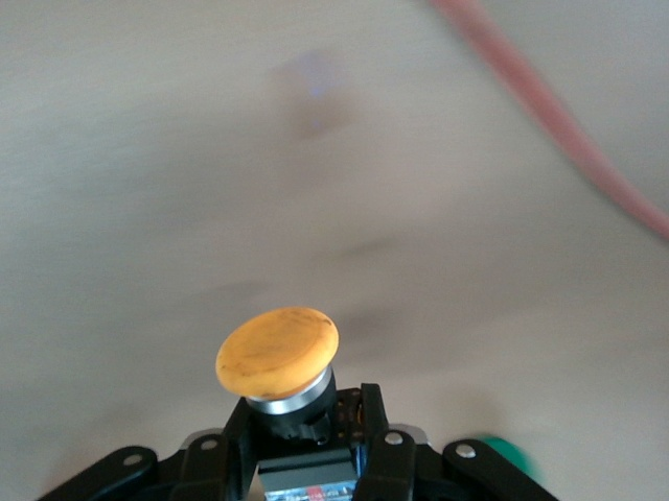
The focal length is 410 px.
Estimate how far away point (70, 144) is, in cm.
16.1
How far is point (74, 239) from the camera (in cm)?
17.7
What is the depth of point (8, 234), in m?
0.17
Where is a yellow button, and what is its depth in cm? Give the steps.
Location: (270, 359)
Opposite edges: (220, 382), (333, 326)
Size in the image = √((333 - 220)² + (382 - 326)²) = 126 px
True size ≈ 3.7 cm
Depth = focal length · true size / size in the image = 410 · 3.7 / 126 = 12.0 cm
